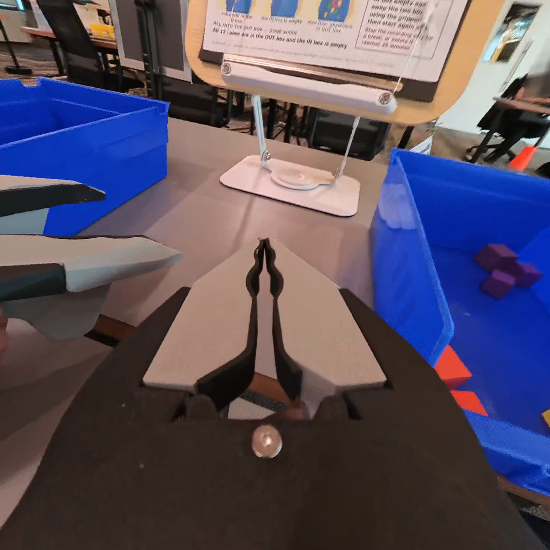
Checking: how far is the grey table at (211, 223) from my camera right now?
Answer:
32.0 cm.
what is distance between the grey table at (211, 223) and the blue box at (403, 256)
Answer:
22.4 cm.
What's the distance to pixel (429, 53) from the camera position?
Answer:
26.9 cm.
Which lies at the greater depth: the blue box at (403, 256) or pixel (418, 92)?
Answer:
Pixel (418, 92).
